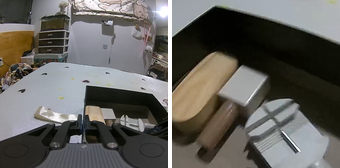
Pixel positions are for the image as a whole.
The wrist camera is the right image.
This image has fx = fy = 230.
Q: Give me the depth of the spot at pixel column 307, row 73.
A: 0.197 m
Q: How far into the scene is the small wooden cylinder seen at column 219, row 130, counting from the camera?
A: 0.179 m
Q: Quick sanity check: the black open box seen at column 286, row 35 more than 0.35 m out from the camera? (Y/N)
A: N
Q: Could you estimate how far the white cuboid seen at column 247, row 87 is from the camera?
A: 0.198 m
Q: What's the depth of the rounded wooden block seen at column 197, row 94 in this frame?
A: 0.196 m
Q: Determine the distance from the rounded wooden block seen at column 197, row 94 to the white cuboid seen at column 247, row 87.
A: 0.043 m
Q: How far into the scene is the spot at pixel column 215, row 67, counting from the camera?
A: 0.214 m
